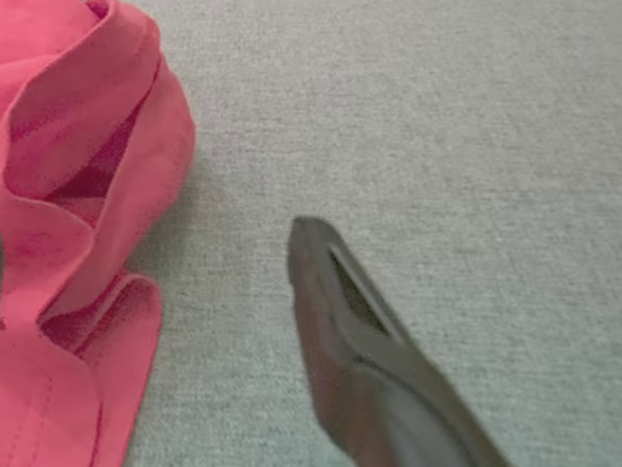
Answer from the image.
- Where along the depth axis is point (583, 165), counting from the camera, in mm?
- 222 millimetres, roughly.
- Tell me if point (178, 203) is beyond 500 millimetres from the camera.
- No.
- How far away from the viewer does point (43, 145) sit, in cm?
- 15.3 centimetres, roughly.
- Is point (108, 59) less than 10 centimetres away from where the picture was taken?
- No.
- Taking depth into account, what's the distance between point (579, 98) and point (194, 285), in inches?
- About 5.6 inches.
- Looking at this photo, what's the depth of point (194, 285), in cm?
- 18.0 centimetres or so.
